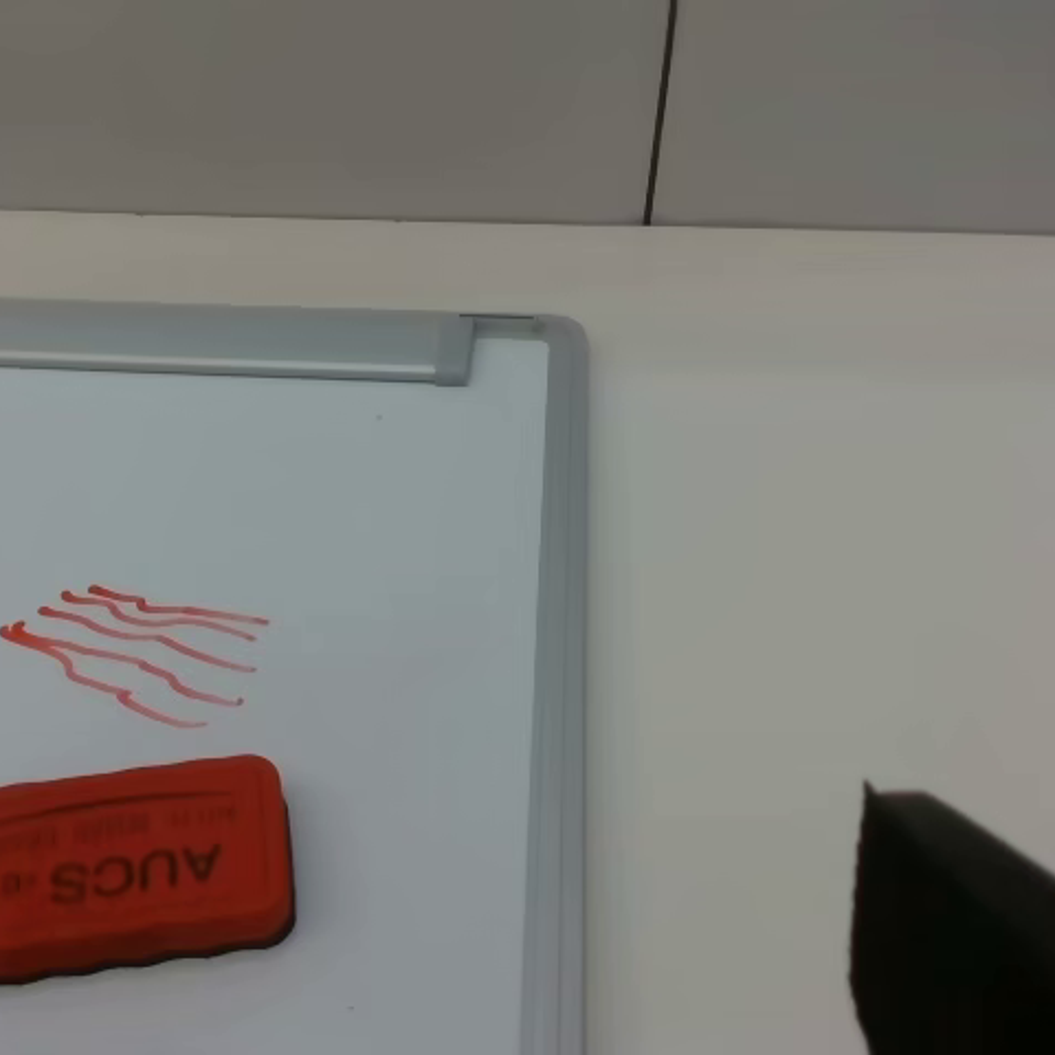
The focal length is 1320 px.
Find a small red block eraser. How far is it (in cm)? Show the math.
Location: (119, 864)
Endpoints: (106, 774), (134, 965)
Size in the image = √((134 - 106)² + (965 - 774)²) = 193 px
Physical size ≈ 5.7 cm
Distance from the camera = focal length × physical size / size in the image = 1320 × 5.7 / 193 = 39.0 cm
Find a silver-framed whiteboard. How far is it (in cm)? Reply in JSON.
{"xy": [372, 482], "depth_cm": 53.5}
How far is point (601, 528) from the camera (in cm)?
51.8
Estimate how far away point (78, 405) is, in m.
0.58
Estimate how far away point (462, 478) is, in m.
0.53
